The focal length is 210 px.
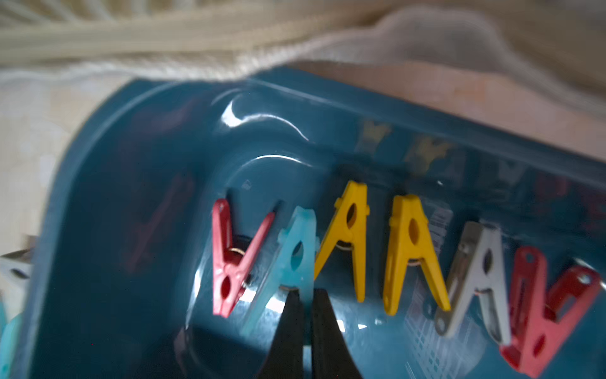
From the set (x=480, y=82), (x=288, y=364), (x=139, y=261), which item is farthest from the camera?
(x=480, y=82)

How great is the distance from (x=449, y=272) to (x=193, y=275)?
0.454ft

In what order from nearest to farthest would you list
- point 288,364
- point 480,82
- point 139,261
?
point 288,364 < point 139,261 < point 480,82

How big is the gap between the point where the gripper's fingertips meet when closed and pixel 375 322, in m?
0.05

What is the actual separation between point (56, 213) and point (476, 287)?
0.16m

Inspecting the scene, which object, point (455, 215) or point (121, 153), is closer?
point (121, 153)

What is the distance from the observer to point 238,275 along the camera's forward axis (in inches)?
4.26

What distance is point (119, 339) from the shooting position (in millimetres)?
88

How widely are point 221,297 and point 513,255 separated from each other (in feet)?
0.49

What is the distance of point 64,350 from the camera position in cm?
6.9

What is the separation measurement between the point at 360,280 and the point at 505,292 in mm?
70

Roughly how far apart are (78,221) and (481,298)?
17.0 cm

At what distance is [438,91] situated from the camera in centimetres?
11.1

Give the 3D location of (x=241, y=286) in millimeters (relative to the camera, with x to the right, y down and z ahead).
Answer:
(-34, 50, 113)

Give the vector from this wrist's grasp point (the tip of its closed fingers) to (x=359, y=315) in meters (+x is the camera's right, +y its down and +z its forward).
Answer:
(0.029, 0.015, 0.021)

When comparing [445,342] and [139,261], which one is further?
[445,342]

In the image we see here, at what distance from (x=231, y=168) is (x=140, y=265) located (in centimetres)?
5.6

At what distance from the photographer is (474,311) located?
0.11 metres

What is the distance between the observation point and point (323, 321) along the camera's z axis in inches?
2.84

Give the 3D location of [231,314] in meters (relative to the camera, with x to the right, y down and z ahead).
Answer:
(-0.041, 0.067, 0.119)

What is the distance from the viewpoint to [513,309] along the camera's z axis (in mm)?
108

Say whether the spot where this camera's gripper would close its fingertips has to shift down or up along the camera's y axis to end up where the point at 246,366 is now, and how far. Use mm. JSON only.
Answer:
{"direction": "down", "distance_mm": 45}

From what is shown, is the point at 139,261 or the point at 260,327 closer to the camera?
the point at 139,261

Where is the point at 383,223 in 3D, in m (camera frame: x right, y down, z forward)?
(0.042, 0.018, 0.113)

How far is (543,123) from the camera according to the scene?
0.357 feet

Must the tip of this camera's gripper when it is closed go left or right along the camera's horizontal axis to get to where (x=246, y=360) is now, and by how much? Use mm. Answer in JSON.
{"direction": "left", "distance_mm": 34}

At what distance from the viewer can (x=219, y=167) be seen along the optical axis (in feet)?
0.36
